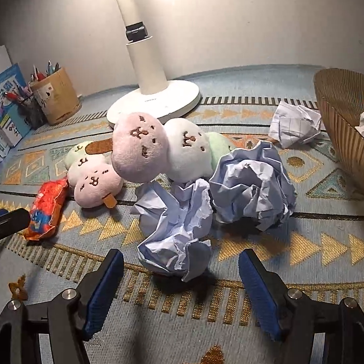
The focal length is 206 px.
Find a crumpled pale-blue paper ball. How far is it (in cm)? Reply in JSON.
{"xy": [174, 229], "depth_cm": 12.8}
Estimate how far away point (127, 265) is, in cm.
15.4
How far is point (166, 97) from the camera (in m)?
0.299
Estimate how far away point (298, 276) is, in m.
0.120
